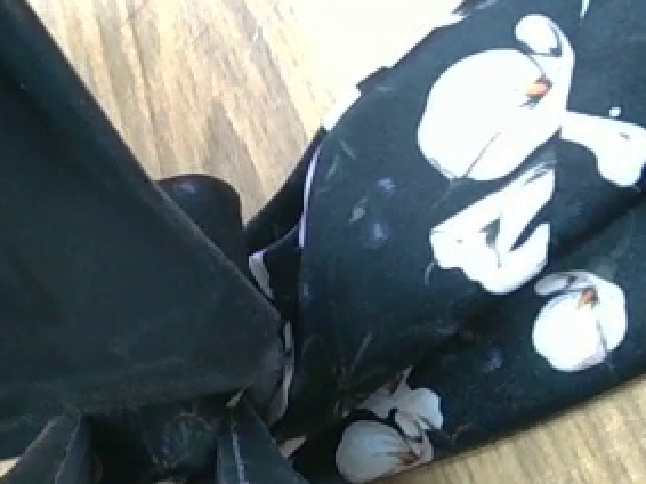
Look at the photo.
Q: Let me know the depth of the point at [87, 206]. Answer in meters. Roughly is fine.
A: 0.10 m.
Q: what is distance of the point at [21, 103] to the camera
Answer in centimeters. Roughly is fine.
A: 10 cm.
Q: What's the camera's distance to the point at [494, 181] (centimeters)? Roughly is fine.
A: 11 cm.
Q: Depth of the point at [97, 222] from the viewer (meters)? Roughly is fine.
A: 0.10 m.
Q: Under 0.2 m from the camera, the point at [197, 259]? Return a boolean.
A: True
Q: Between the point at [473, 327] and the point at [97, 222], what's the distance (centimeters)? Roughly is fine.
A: 5 cm.
